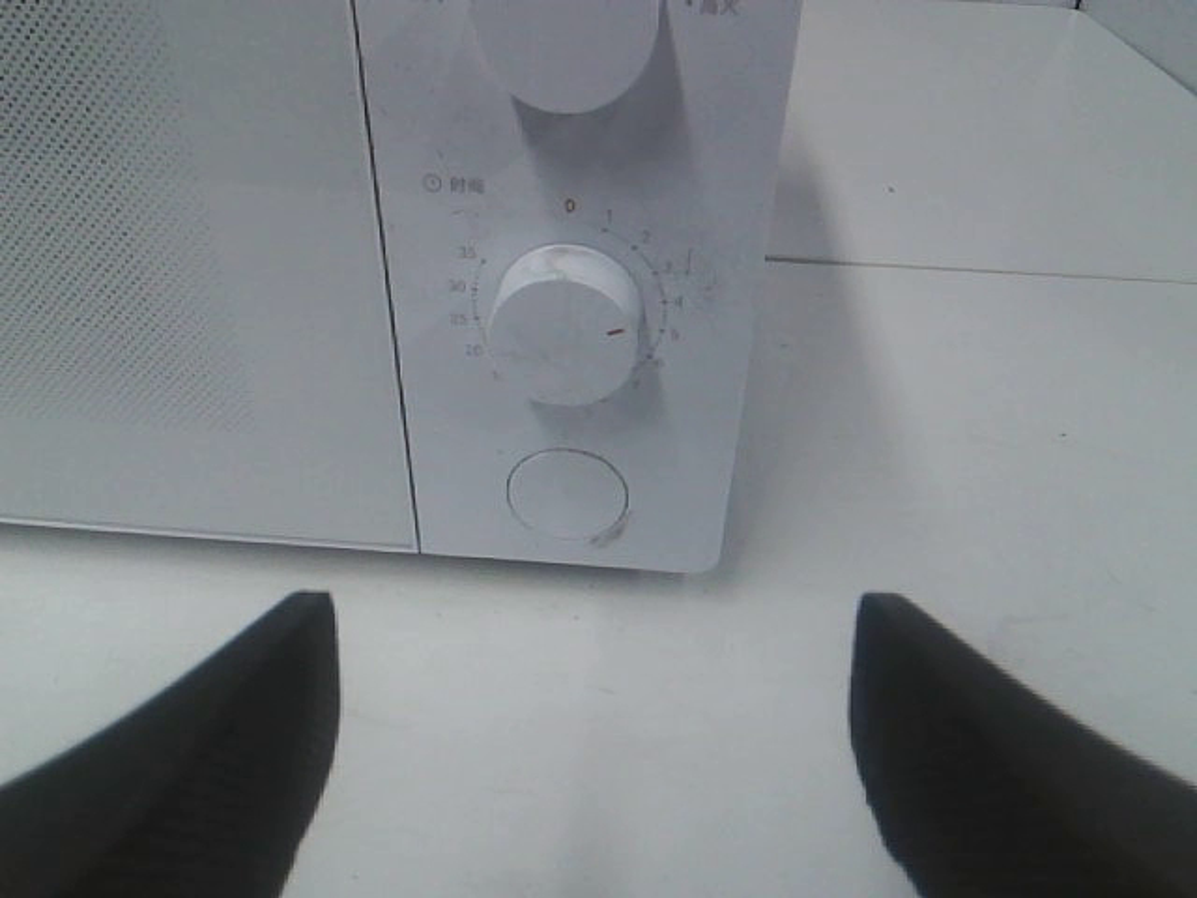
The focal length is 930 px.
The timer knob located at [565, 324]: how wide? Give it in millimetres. Approximately 36 mm
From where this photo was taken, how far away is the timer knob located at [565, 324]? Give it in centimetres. Approximately 22.1 cm
